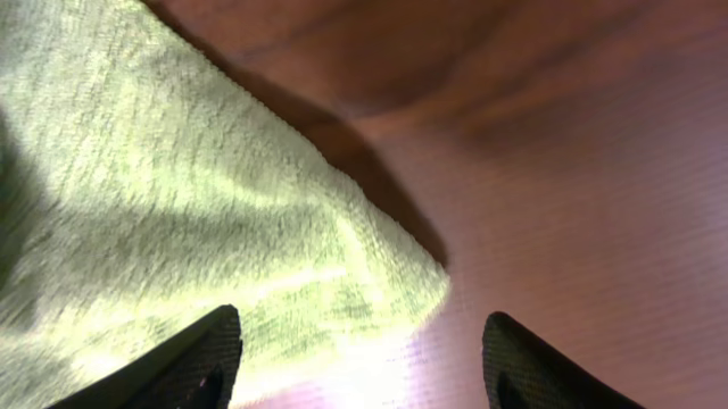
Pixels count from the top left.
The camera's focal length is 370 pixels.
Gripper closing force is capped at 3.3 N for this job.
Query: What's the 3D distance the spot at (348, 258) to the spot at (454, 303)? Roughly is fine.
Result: About 6 cm.
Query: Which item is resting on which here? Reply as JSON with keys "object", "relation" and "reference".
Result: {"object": "cloth", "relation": "on", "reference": "wooden surface"}
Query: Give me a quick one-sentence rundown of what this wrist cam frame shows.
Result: A pale yellow-green cloth lies on a dark reddish-brown wooden surface, with two black gripper fingertips poking in at the bottom edge.
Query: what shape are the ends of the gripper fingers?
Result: The fingertips have rounded ends.
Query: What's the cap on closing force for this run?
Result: The closing force is capped at 3.3 N.
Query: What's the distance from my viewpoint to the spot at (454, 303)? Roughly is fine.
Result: The depth is 16 cm.
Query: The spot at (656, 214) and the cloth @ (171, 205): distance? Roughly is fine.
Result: Best guess: 19 cm.
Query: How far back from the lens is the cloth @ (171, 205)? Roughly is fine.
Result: Maybe 14 cm.
